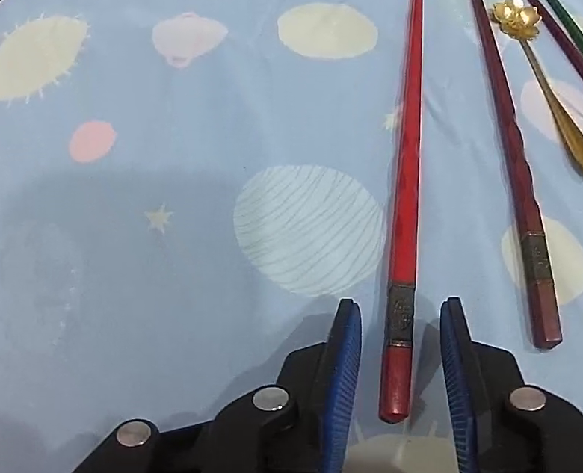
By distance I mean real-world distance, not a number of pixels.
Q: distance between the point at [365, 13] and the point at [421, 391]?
Straight line: 17cm.
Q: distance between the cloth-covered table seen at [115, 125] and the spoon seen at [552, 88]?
Straight line: 19cm.
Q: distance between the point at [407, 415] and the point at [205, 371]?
Straight line: 6cm.
